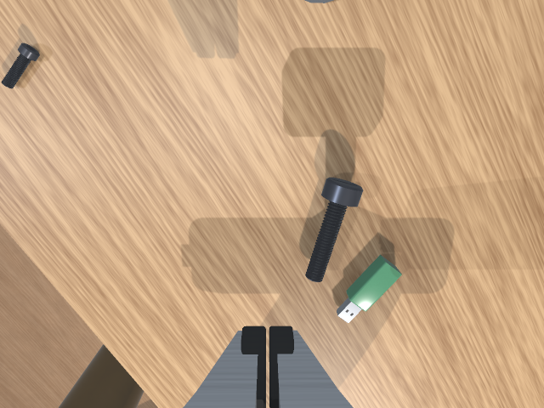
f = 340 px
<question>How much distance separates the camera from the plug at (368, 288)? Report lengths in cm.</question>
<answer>18.2</answer>
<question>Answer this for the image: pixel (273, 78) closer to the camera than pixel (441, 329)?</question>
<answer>Yes.</answer>
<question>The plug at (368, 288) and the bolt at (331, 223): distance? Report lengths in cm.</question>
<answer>4.5</answer>
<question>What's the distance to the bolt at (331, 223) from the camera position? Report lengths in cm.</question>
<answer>16.9</answer>
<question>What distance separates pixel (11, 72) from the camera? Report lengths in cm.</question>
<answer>15.6</answer>
